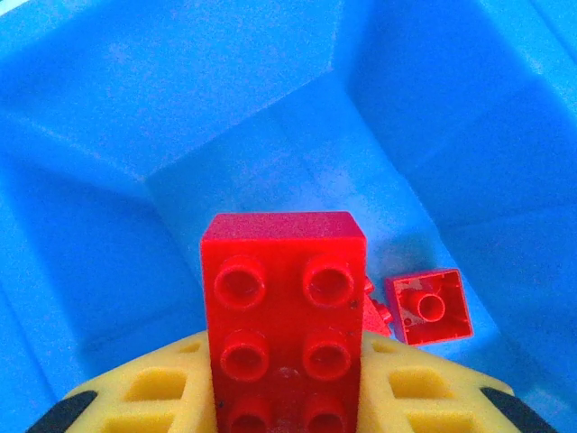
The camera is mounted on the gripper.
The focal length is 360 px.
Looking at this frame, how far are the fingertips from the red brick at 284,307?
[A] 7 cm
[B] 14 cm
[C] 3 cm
[C] 3 cm
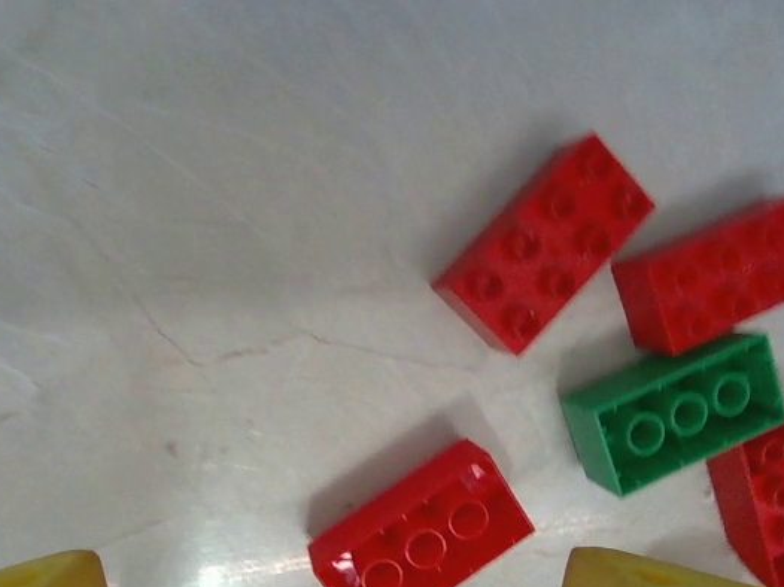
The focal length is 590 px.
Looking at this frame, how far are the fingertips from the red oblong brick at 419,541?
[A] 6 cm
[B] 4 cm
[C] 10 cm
[C] 10 cm
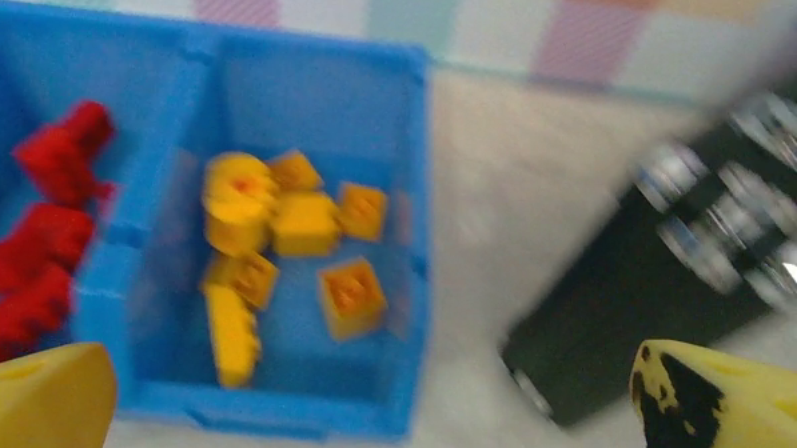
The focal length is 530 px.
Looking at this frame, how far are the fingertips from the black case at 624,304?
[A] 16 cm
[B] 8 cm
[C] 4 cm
[A] 16 cm
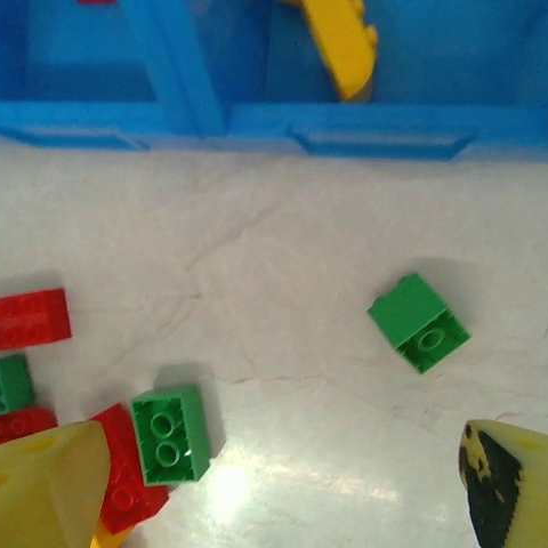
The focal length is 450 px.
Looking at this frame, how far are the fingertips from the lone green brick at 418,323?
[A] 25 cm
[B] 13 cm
[B] 13 cm
